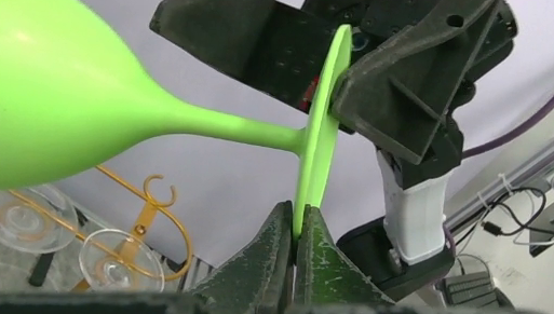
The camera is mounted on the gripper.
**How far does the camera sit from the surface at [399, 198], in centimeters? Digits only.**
43.8

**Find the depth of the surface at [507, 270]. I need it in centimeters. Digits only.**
116.4

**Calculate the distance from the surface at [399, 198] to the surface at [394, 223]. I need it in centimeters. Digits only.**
6.0

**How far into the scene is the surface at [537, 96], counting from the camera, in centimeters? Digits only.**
83.5

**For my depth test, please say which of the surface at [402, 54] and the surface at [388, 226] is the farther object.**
surface at [388, 226]

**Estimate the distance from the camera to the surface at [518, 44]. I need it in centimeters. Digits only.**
78.9

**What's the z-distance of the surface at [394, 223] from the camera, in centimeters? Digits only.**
48.7

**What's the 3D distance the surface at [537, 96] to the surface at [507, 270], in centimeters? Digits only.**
53.9

